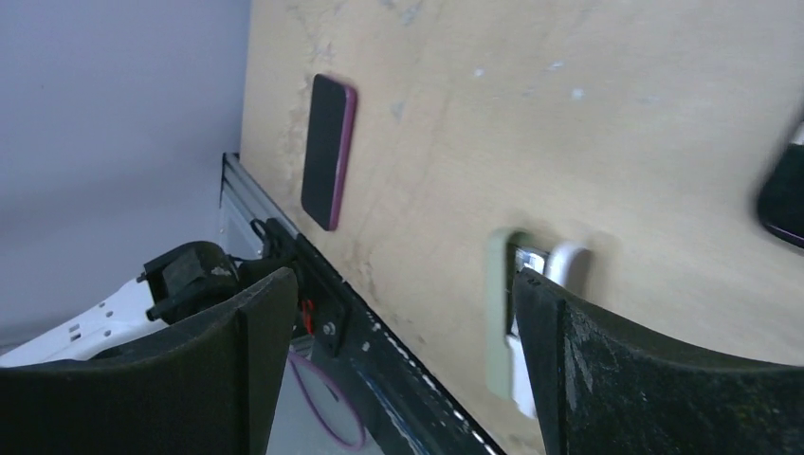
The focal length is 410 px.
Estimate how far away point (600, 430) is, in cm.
8.3
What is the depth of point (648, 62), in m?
0.190
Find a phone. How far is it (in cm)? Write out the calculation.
Position in the image: (333, 103)
Endpoints: (320, 225), (336, 80)
Size in the image = √((336 − 320)² + (225 − 80)²) = 146 px
Real size ≈ 14.3 cm
Distance from the camera = focal length × real size / size in the image = 410 × 14.3 / 146 = 40.2 cm
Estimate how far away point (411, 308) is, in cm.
34.3
